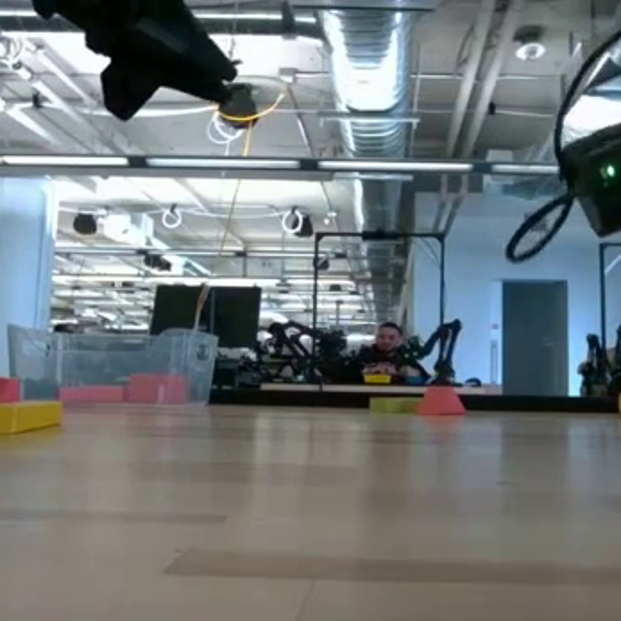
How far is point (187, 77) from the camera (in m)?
0.449
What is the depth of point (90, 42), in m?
0.430
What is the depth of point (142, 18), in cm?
39.5
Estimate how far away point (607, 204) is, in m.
0.430
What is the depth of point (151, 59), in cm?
44.6
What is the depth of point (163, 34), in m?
0.403
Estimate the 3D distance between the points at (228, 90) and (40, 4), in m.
0.139
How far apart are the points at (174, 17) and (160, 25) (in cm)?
1.8
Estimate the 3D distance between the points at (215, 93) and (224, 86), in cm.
1.0
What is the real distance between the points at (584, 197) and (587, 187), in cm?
2.2
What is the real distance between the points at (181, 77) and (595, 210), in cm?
32.9
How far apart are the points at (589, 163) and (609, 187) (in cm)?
2.4
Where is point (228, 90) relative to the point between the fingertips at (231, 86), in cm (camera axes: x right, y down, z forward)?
-0.6, -0.2, 1.1
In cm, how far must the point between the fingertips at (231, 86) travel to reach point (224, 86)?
1.4
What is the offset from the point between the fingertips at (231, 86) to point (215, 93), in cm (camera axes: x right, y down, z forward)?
-1.4, 0.3, 0.6
